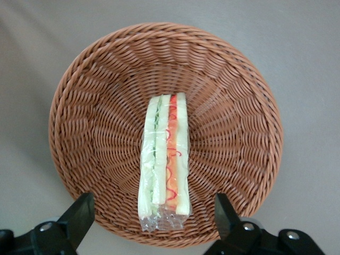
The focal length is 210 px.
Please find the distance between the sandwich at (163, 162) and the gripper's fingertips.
51 millimeters.

